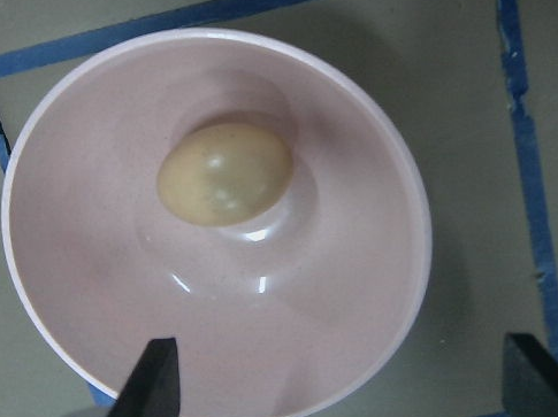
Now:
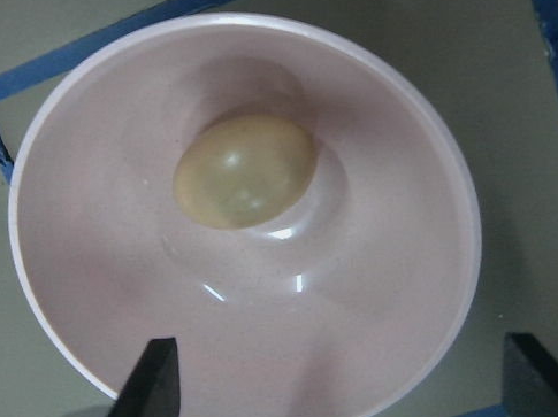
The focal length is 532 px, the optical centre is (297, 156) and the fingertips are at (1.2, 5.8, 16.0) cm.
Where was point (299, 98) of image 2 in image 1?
[284, 114]
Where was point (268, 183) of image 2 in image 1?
[246, 188]
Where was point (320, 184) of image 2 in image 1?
[292, 195]
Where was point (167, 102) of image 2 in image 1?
[163, 101]
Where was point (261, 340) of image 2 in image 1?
[219, 334]
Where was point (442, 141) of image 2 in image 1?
[407, 170]
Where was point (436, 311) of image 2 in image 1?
[384, 324]
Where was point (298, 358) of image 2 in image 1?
[251, 355]
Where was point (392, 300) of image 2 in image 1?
[345, 310]
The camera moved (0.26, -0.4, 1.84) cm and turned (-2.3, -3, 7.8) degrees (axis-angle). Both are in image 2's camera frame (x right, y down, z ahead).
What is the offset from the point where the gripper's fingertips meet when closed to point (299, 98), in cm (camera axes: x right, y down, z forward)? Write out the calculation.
In image 1: (284, 114)
Lens distortion: small
With the camera's turn undone = (284, 114) rotated by (2.3, 3, -7.8) degrees = (305, 93)
Parallax in x = 305 − 299 = 6 px, too small to triangulate
Estimated depth ≈ 20.5 cm
Right of the camera = (x − centre x) × depth ÷ focal length = (299 − 297) × 20.5 ÷ 532 = 0.1 cm
Down from the camera = (y − centre y) × depth ÷ focal length = (98 − 156) × 20.5 ÷ 532 = -2.2 cm
From the fingertips = (right, down, depth) − fingertips = (0.1, -2.2, 20.5) − (1.2, 5.8, 16.0) = (-1.1, -8.0, 4.5) cm
Between the fingers? no
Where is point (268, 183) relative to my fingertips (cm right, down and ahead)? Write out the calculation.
In image 1: (246, 188)
Lens distortion: small
With the camera's turn undone = (246, 188) rotated by (2.3, 3, -7.8) degrees = (277, 171)
Parallax in y = 171 − 183 = -12 px
Pixels from centre = 171 − 156 = 15 px
Depth = (focal length × move down − pixels from centre × move ahead) ÷ parallax = (532 × (-0.4) − 15 × 1.84) ÷ (-12) = (-212.8 − 27.6) ÷ (-12) = -240.4 ÷ (-12) = 20.0 cm
Right of the camera = (x − centre x) × depth ÷ focal length = (268 − 297) × 20.0 ÷ 532 = -1.1 cm
Down from the camera = (y − centre y) × depth ÷ focal length = (183 − 156) × 20.0 ÷ 532 = 1.0 cm
From the fingertips = (right, down, depth) − fingertips = (-1.1, 1.0, 20.0) − (1.2, 5.8, 16.0) = (-2.3, -4.8, 4.0) cm
Between the fingers? no
